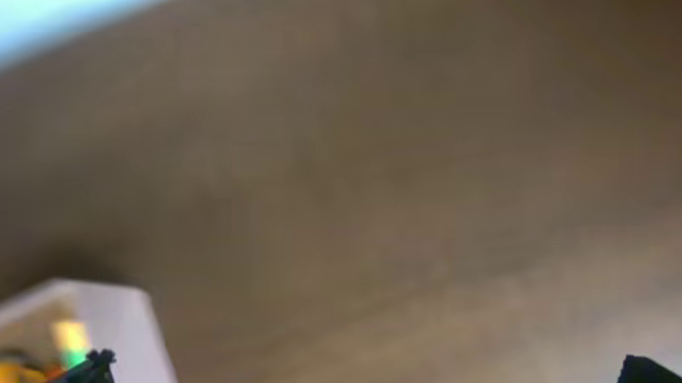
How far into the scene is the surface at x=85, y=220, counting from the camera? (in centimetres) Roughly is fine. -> 48 cm.
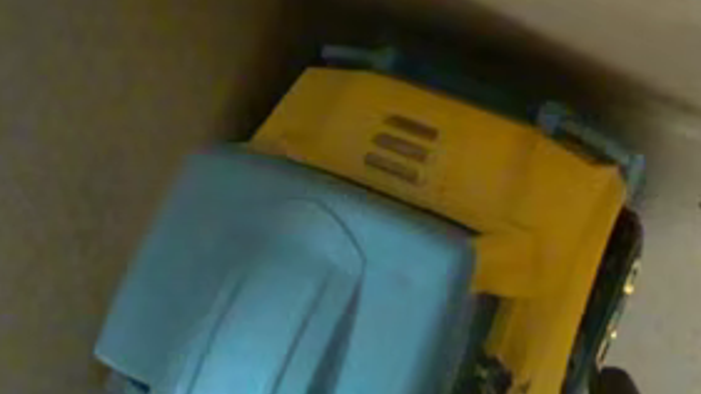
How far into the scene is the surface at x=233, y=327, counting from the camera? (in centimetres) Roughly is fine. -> 10 cm.
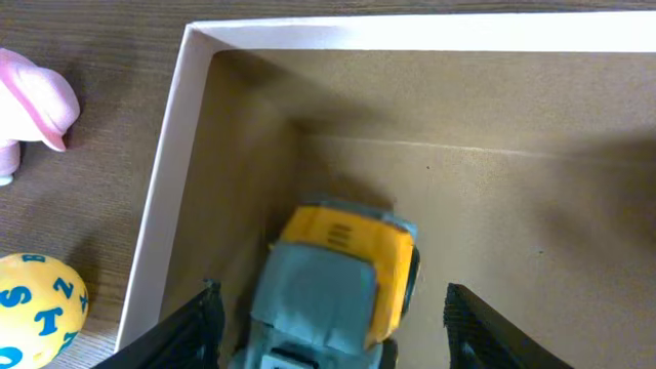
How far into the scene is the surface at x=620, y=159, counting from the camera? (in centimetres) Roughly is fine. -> 15 cm.
